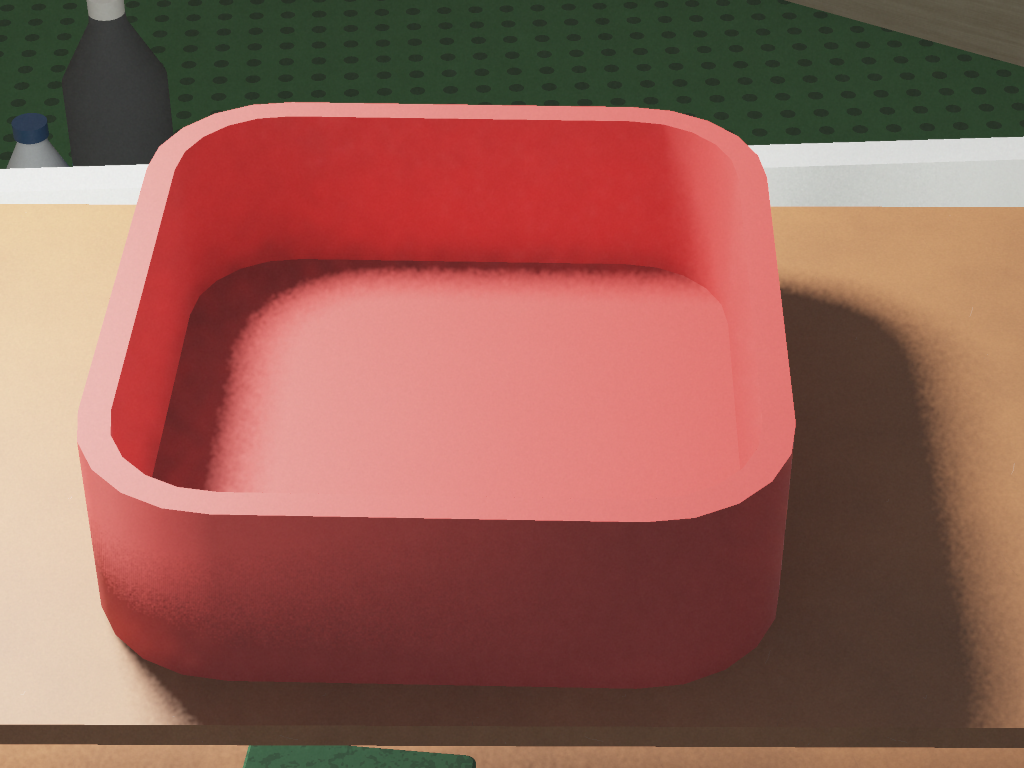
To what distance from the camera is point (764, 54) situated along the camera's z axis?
360.7cm

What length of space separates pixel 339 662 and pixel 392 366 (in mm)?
109

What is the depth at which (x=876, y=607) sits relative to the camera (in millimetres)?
511

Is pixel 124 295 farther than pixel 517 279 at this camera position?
No

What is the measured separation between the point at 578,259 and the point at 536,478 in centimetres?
9.0

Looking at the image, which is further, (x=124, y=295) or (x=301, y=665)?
(x=124, y=295)

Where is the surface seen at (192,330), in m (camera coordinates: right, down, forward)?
(-0.082, -0.014, 0.589)

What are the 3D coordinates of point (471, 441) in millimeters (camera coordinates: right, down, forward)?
(-10, 14, 553)

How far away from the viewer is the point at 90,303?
0.603m

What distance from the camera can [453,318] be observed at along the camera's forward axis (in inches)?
23.35

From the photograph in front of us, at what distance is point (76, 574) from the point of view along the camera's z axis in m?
0.520

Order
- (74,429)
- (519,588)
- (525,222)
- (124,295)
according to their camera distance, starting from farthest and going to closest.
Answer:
(525,222), (74,429), (124,295), (519,588)

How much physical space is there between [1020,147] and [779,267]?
0.502 m

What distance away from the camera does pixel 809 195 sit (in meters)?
1.079

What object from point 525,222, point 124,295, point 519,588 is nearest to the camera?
point 519,588

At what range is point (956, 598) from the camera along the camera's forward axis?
51.4cm

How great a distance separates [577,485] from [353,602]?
0.082 m

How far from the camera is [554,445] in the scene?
21.72 inches

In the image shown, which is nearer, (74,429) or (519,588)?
(519,588)

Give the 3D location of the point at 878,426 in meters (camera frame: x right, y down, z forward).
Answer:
(0.090, 0.010, 0.563)

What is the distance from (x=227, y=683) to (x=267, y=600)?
26mm

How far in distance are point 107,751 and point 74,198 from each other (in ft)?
1.216

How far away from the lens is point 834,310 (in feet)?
1.973
